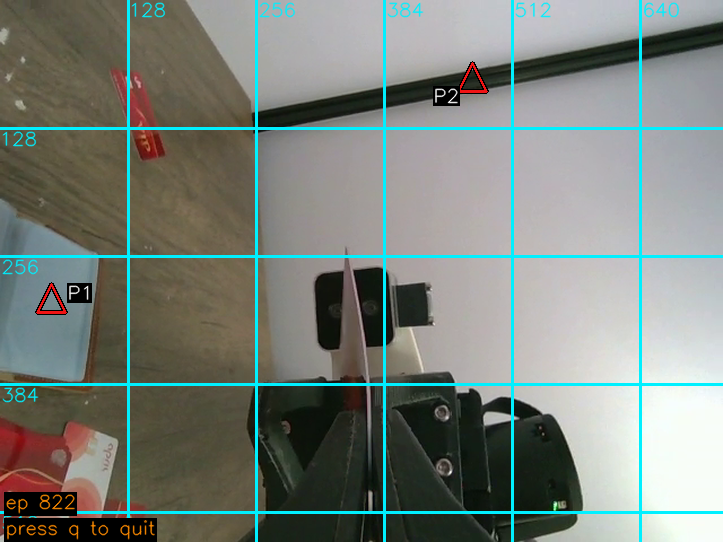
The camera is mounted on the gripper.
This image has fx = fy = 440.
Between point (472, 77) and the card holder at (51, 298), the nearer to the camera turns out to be the card holder at (51, 298).
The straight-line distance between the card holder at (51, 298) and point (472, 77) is 79.7 cm.
